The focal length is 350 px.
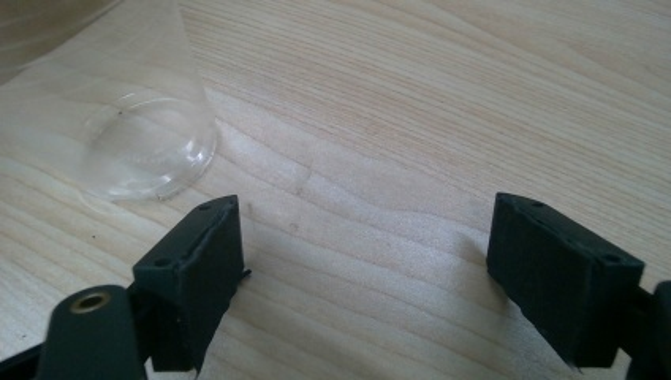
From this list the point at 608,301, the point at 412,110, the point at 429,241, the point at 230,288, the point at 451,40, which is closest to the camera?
the point at 608,301

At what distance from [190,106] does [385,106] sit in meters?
0.077

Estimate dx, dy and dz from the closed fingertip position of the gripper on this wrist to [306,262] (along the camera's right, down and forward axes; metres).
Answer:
(-0.018, 0.015, -0.008)

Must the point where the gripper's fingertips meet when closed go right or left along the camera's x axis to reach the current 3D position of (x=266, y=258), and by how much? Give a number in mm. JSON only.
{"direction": "left", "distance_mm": 30}

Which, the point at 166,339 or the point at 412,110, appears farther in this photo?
the point at 412,110

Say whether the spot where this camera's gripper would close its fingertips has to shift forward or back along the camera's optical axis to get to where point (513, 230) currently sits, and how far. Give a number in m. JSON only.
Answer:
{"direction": "back", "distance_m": 0.033}

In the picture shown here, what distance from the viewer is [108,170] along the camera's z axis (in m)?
0.121

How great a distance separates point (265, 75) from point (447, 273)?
105 millimetres

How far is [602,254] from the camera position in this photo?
60mm

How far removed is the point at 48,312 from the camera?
0.097 m

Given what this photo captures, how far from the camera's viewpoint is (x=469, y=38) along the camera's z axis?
0.155m

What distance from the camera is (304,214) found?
0.369ft

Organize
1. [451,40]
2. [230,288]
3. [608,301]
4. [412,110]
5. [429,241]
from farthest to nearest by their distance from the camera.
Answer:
[451,40] → [412,110] → [429,241] → [230,288] → [608,301]

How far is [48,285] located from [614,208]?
7.08 inches

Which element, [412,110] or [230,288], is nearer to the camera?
[230,288]

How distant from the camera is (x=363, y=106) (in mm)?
135

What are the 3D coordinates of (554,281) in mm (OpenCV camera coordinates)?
(43, 18, 67)

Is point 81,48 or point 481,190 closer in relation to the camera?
point 481,190

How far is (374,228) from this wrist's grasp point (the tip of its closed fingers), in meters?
0.007

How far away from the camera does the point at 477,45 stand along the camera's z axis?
15.3cm

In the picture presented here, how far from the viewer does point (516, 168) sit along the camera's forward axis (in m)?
0.121

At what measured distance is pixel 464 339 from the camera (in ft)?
0.308

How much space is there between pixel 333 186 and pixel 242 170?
0.032 meters

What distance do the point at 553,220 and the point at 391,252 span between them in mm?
46

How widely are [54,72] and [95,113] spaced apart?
3.4 cm

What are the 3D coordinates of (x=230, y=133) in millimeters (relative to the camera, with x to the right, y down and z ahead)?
(-39, -21, 129)

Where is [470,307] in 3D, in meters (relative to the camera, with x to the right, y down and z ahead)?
(0.039, 0.034, 0.098)
